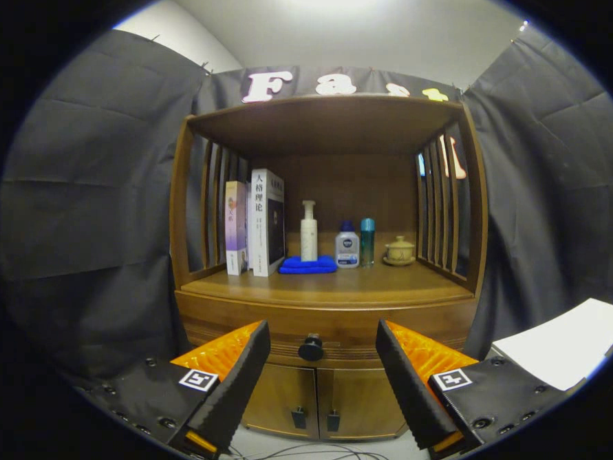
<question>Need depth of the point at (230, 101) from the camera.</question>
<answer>I'd estimate 109.5 centimeters.</answer>
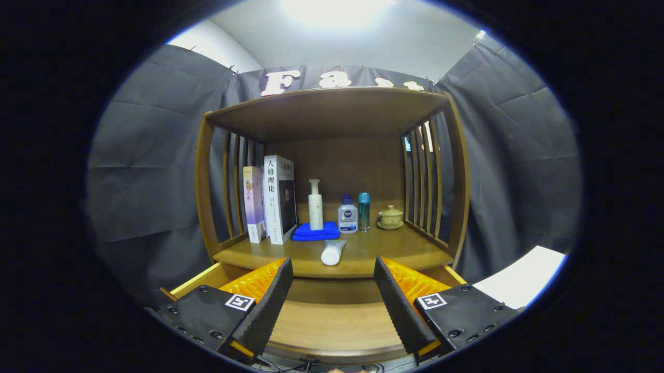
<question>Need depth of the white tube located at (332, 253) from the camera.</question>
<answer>I'd estimate 30.1 centimeters.</answer>
